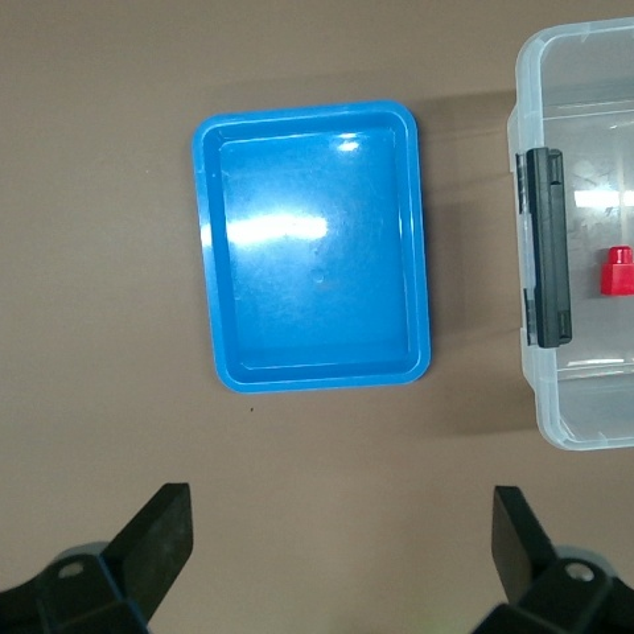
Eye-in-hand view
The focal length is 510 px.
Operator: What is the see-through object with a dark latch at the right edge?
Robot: A plastic storage box
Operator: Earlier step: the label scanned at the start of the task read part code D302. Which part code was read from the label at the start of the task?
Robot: The part code was D302.
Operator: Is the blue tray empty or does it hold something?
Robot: Empty
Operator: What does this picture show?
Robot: A blue tray and part of a clear plastic box with a small red item inside sit on a brown surface, with two black gripper fingers at the bottom.
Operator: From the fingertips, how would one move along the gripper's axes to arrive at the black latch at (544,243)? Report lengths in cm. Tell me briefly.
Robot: 16.1 cm to the right, 10.6 cm up and 30.0 cm forward, gripper frame.
